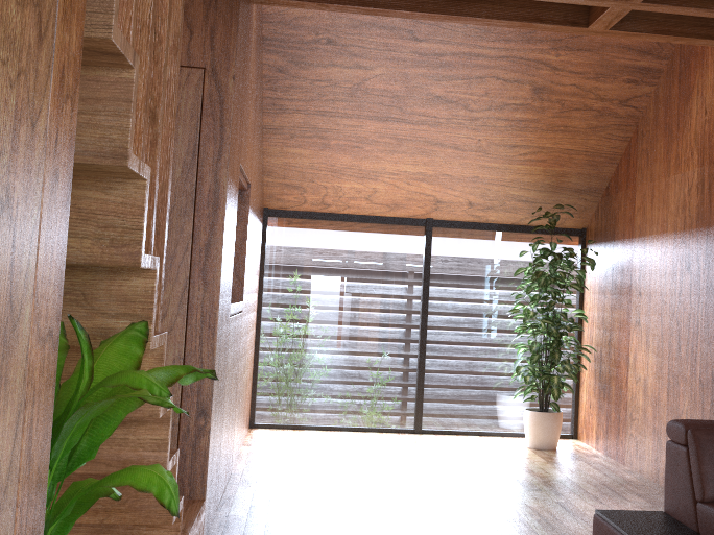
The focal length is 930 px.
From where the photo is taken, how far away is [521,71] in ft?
17.8

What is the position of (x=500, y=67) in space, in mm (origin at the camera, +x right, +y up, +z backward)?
(851, 1190, -5411)

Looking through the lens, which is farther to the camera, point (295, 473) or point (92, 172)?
point (295, 473)

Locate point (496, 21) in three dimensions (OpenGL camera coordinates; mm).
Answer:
(647, 1147, -4234)

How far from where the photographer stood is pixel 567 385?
6.22m

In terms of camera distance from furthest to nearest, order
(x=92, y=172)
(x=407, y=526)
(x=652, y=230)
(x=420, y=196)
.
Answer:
(x=420, y=196) → (x=652, y=230) → (x=407, y=526) → (x=92, y=172)

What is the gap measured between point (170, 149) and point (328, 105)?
135 inches

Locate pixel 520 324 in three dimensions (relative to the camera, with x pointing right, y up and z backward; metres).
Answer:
(1.12, -0.39, -6.29)

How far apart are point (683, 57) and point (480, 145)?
4.73 feet

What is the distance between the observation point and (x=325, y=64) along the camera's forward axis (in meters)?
5.44

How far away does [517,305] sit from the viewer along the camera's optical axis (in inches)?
255

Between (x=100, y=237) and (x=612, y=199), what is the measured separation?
492 centimetres

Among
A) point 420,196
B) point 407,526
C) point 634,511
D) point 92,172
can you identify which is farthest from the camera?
point 420,196

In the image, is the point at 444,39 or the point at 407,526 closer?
the point at 407,526

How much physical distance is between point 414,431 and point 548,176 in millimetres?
2057

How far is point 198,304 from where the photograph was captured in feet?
12.0

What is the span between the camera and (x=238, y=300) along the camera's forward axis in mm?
5078

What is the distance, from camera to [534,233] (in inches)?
267

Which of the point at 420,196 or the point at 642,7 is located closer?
the point at 642,7

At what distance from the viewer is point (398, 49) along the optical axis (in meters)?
5.32

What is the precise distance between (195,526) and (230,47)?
1812 mm

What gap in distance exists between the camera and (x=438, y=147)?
6.05 m

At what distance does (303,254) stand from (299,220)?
0.25 m
